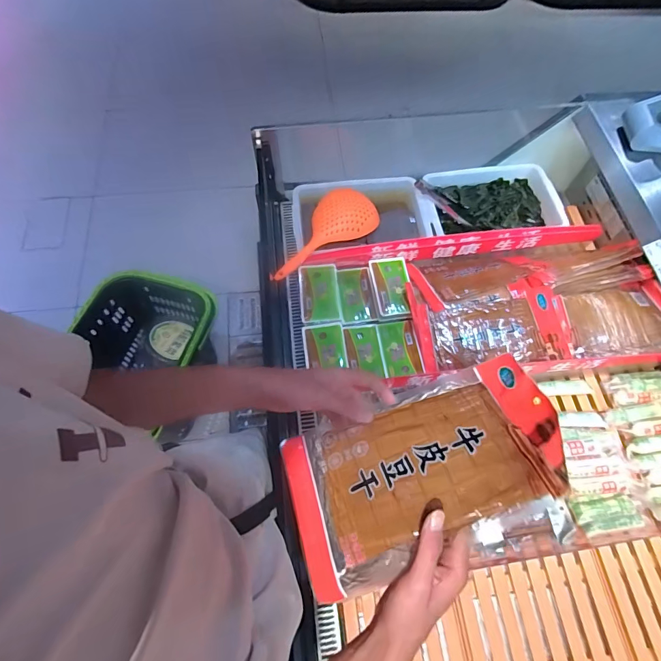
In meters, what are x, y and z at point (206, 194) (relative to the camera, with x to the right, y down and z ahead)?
(-0.636, -0.699, 2.047)

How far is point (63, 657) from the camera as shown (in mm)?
173

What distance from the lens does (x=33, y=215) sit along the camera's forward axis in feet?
6.470

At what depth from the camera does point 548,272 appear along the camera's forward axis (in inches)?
35.01

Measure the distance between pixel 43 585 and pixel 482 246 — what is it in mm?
969

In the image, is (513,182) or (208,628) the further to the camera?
(513,182)

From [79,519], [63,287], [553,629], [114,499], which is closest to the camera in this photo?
[79,519]

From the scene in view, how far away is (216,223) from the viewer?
2094mm

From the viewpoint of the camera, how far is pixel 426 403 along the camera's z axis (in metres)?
0.465

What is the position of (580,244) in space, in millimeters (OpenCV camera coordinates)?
(658, -225, 1012)

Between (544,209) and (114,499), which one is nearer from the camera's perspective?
(114,499)

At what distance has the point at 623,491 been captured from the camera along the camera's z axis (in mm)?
757

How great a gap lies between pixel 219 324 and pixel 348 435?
4.316 feet

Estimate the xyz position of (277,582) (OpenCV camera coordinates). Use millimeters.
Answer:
(-64, 304, 475)

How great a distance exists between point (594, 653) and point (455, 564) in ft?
2.082

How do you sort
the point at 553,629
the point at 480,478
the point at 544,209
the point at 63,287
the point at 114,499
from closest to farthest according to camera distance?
the point at 114,499 < the point at 480,478 < the point at 553,629 < the point at 544,209 < the point at 63,287

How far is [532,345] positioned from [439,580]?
0.627 m

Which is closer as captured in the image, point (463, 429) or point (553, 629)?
point (463, 429)

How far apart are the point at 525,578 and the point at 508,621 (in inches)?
3.31

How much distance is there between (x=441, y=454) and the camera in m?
0.412

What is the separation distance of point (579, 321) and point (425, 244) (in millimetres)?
383

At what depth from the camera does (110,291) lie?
4.044 ft

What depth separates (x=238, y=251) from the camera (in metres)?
2.146
